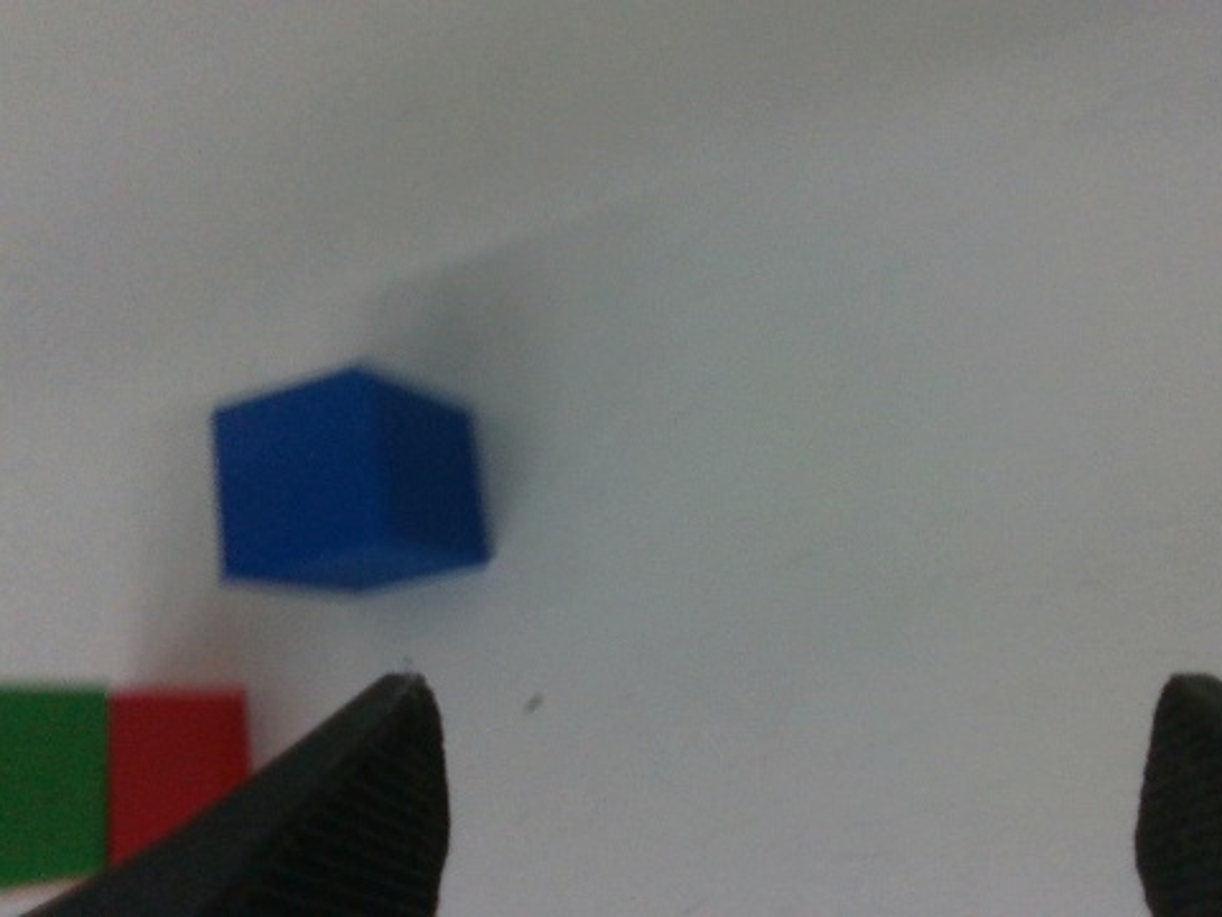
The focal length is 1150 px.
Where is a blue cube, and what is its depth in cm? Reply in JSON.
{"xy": [344, 477], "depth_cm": 29.7}
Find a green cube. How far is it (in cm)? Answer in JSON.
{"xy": [6, 780], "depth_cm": 26.1}
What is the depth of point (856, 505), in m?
0.303
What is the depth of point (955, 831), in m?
0.276
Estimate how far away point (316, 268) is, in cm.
38.7
